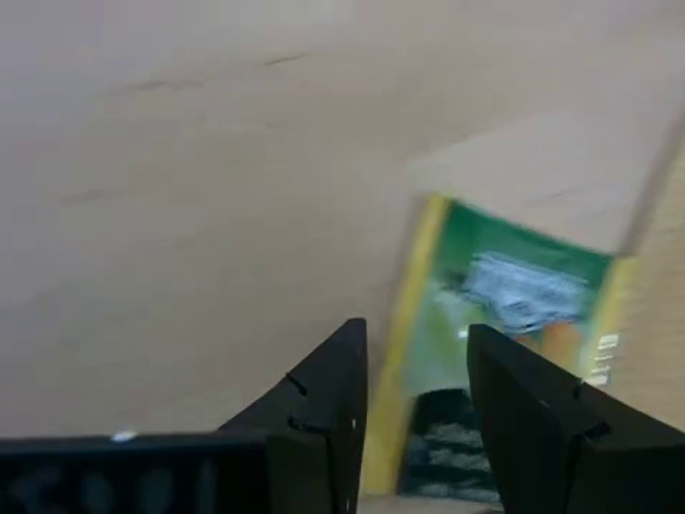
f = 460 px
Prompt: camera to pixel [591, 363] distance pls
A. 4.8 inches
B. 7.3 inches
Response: A

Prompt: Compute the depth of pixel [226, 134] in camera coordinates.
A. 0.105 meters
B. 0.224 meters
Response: A

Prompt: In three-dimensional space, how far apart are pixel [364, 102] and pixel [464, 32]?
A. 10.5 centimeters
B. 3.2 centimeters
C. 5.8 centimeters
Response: B

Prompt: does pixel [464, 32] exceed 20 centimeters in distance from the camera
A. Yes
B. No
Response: B

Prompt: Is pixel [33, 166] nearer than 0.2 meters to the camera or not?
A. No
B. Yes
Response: B

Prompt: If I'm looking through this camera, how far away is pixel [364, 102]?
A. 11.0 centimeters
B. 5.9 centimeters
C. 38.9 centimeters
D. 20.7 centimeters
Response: A

